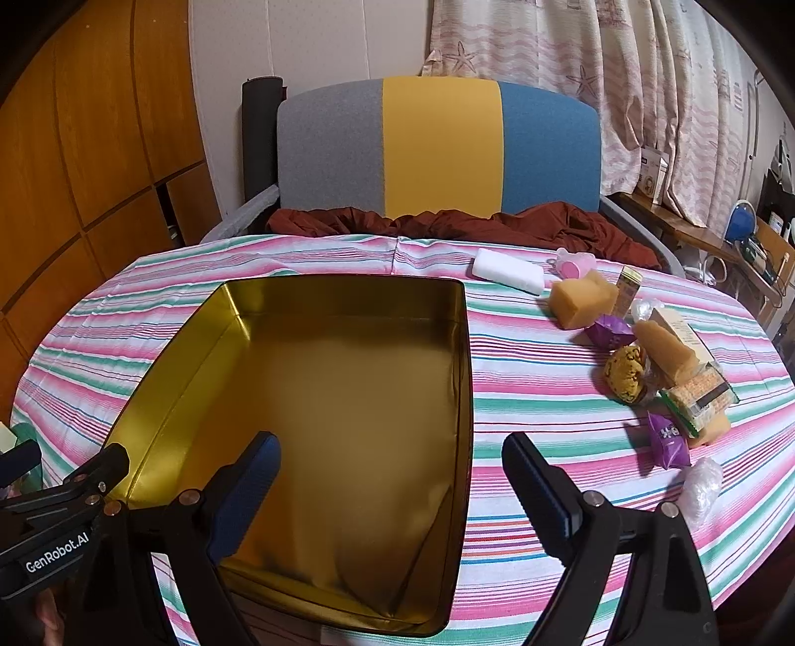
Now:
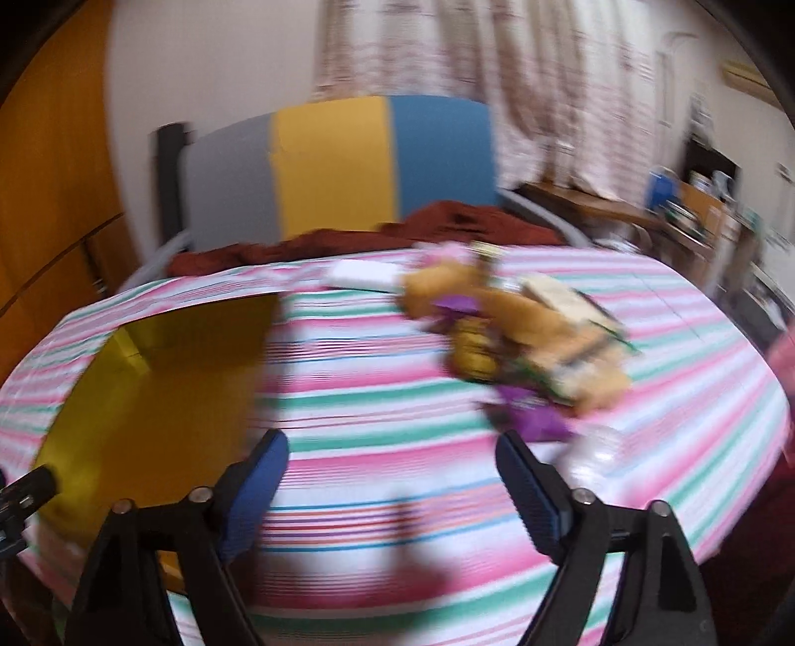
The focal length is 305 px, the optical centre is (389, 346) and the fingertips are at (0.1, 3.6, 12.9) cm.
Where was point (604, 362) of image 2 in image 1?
[717, 402]
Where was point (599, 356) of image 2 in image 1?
[717, 397]
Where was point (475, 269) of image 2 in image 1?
[616, 288]
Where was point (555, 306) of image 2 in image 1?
[683, 341]
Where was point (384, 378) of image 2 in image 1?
[545, 387]
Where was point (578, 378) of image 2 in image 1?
[702, 415]
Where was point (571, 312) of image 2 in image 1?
[694, 351]
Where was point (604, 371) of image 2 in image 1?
[718, 411]
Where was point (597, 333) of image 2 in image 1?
[713, 374]
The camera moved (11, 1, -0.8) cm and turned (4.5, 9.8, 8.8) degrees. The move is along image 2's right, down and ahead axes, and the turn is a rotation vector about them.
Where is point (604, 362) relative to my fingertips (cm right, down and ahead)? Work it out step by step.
Same point in image 1: (717, 402)
Lens distortion: too large to triangulate
Depth ≈ 20.3 cm
Right of the camera ≈ 17.4 cm
Down from the camera ≈ 1.2 cm
From the fingertips = (right, down, depth) - fingertips = (17.4, 1.2, 20.3) - (0.1, 3.6, 12.9) = (17.3, -2.4, 7.4) cm
Between the fingers? no
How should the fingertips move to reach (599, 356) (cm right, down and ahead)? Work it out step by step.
Same point in image 1: (717, 397)
Lens distortion: too large to triangulate
Depth ≈ 20.7 cm
Right of the camera ≈ 17.2 cm
Down from the camera ≈ 0.8 cm
From the fingertips = (right, down, depth) - fingertips = (17.2, 0.8, 20.7) - (0.1, 3.6, 12.9) = (17.1, -2.8, 7.8) cm
Between the fingers? no
